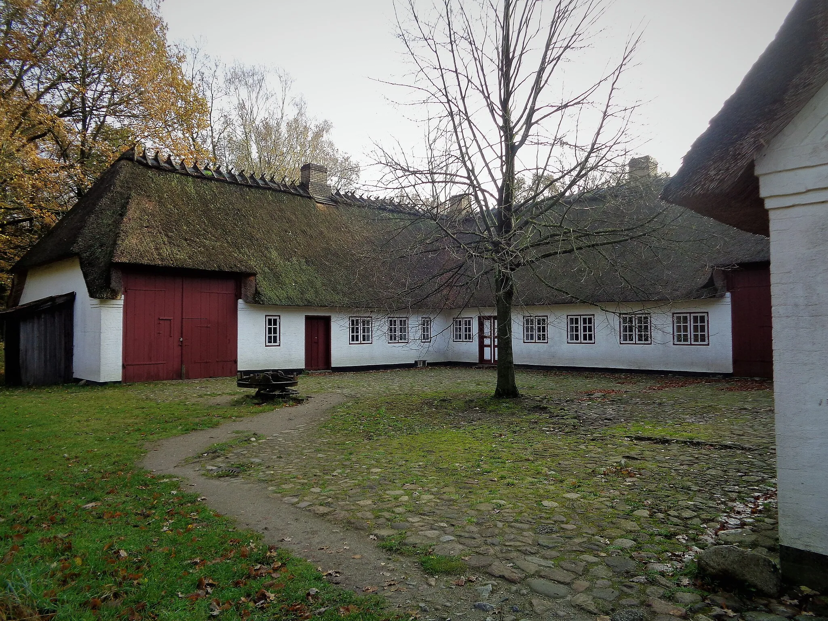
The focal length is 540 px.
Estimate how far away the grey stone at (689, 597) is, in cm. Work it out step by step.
Endpoints: (673, 597), (702, 599)
True size ≈ 17.7 cm
Apparent size = sqrt((702 - 673)^2 + (599 - 597)^2) = 29 px
Distance from the camera = focal length * true size / apparent size = 540 * 17.7 / 29 = 329.6 cm
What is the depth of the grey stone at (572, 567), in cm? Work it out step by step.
Endpoints: (559, 562), (584, 569)
True size ≈ 18.5 cm
Apparent size = sqrt((584 - 559)^2 + (569 - 562)^2) = 26 px
Distance from the camera = focal length * true size / apparent size = 540 * 18.5 / 26 = 384.2 cm
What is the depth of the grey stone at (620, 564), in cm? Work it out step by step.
Endpoints: (604, 561), (635, 565)
True size ≈ 22.5 cm
Apparent size = sqrt((635 - 604)^2 + (565 - 561)^2) = 31 px
Distance from the camera = focal length * true size / apparent size = 540 * 22.5 / 31 = 391.9 cm
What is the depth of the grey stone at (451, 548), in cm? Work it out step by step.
Endpoints: (433, 549), (465, 549)
True size ≈ 24.8 cm
Apparent size = 465 - 433 = 32 px
Distance from the camera = focal length * true size / apparent size = 540 * 24.8 / 32 = 418.5 cm
